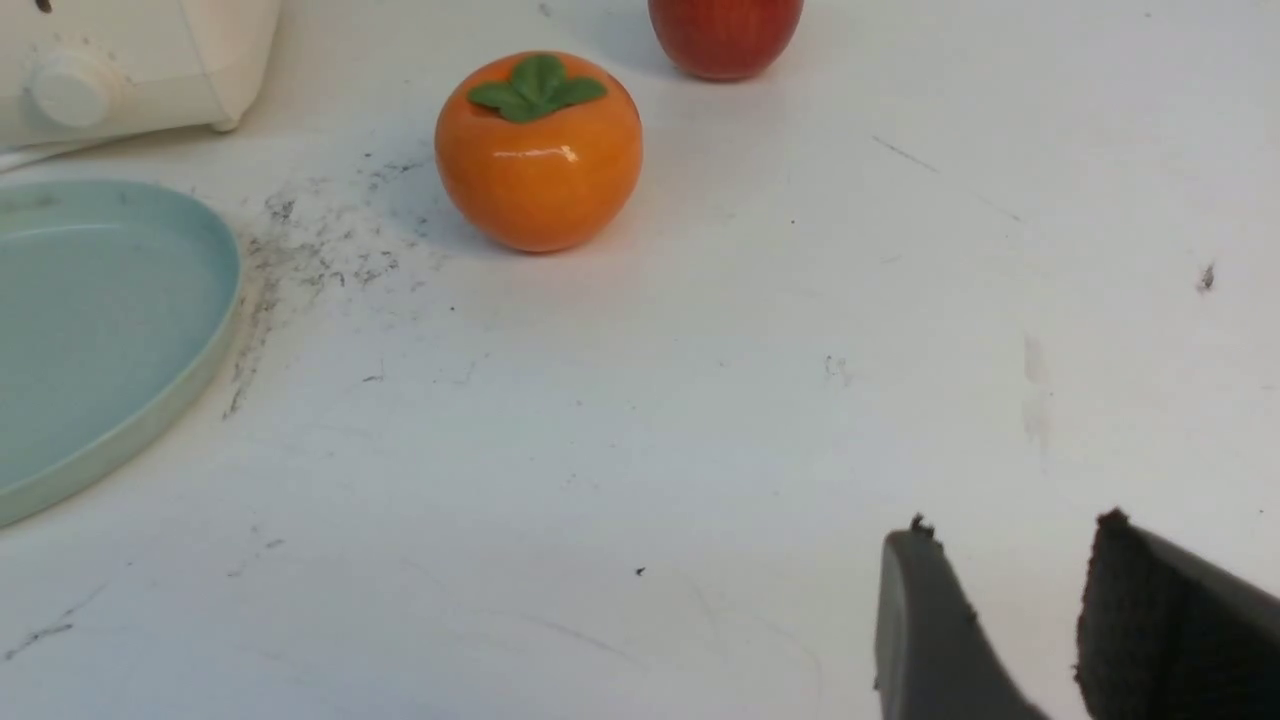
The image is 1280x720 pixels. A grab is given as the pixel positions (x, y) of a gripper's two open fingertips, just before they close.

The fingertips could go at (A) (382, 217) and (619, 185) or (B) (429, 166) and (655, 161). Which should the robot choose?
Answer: B

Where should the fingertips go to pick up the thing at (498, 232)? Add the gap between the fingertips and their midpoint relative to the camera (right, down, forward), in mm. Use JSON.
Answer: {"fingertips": [[427, 176], [653, 151]], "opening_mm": 90, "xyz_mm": [-47, -85, 360]}

